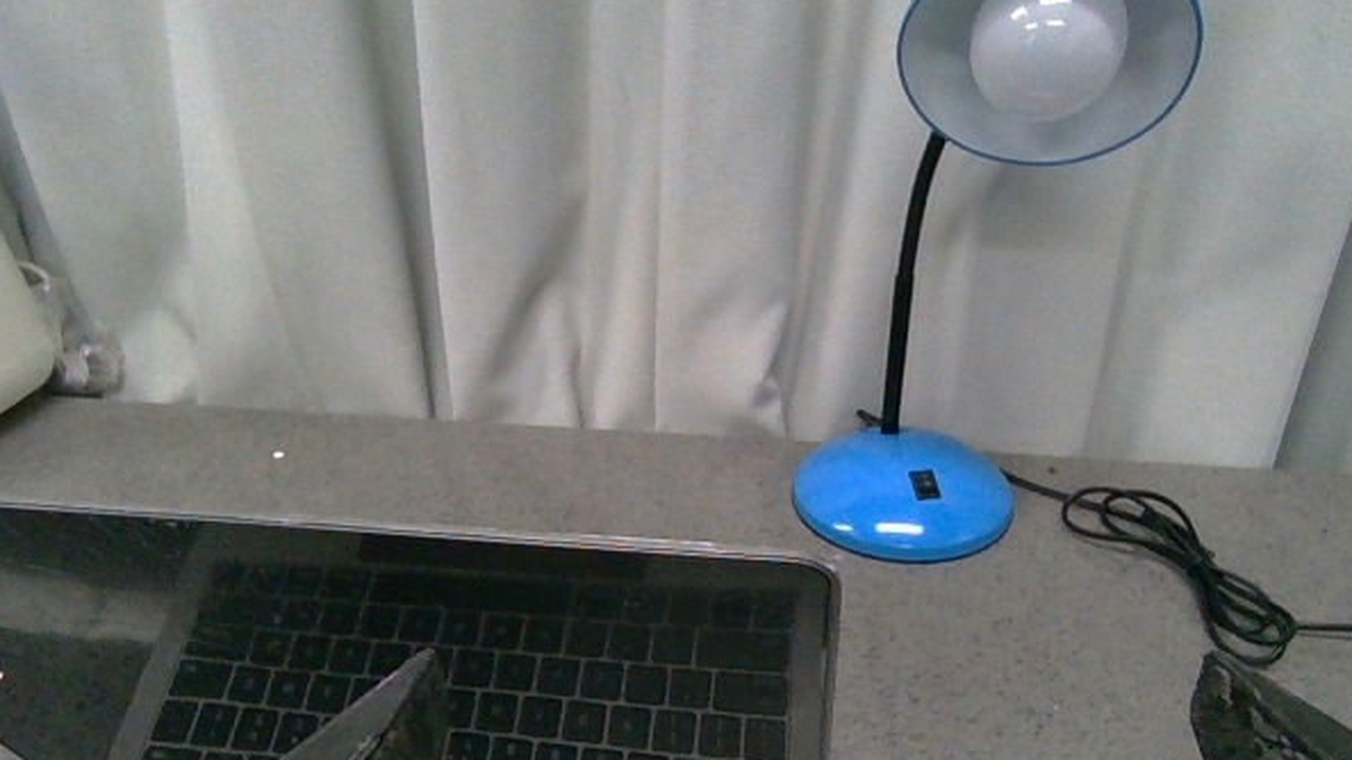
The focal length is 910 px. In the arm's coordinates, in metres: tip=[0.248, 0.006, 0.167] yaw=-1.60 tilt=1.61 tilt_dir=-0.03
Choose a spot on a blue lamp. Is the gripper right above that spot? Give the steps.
Blue lamp: pixel (1000, 51)
Going straight down, the gripper lands: below the picture
Error right in the picture: about 0.104 m
Error up in the picture: about 0.325 m
Picture right, in the arm's axes = (cos(yaw), sin(yaw)) = (cos(-1.60), sin(-1.60)) = (-0.029, -1.000)
Picture up, in the arm's axes = (-sin(yaw), cos(yaw)) = (1.000, -0.029)
Move = error right * picture right + error up * picture up = 0.104 * (-0.029, -1.000) + 0.325 * (1.000, -0.029) = (0.322, -0.113) m
New position = tip + move = (0.248, 0.006) + (0.322, -0.113) = (0.570, -0.107) m
Length of the move = sqrt(0.322^2 + (-0.113)^2) = 0.341 m
Lined up (within 0.02 m)? 0.341 >= 0.02, so no
